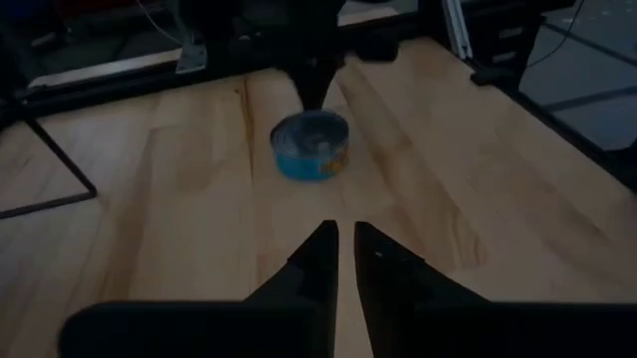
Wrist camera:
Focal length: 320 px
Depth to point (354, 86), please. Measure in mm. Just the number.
469

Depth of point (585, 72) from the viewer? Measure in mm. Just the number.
1907

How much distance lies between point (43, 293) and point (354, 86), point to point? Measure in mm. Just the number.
422

